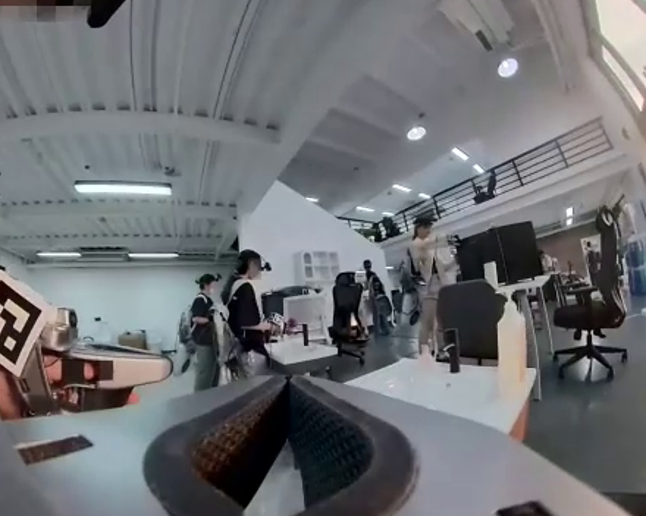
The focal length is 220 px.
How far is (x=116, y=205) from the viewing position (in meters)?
2.615

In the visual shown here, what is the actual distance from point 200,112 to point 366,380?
2.438 m

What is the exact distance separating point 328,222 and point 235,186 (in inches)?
103.78

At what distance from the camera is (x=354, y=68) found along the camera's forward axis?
4.369 feet

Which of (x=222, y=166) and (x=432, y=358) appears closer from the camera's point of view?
(x=432, y=358)

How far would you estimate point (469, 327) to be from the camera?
1.097 m

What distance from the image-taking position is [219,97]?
158.6 cm

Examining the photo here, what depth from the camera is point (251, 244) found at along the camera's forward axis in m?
3.416

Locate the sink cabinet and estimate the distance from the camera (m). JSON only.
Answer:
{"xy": [448, 392], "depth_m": 0.673}

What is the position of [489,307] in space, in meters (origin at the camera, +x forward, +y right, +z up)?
(0.999, 0.845, -0.236)

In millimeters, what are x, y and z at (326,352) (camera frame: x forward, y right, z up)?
(1491, 37, -664)

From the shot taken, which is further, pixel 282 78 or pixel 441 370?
pixel 282 78

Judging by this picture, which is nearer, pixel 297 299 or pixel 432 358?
pixel 432 358

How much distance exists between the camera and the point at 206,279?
110.31 inches

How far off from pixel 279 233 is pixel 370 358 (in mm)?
2768

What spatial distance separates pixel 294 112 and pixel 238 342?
6.622ft

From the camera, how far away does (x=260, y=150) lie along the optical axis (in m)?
2.387

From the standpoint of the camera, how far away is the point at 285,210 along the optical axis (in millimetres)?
4557
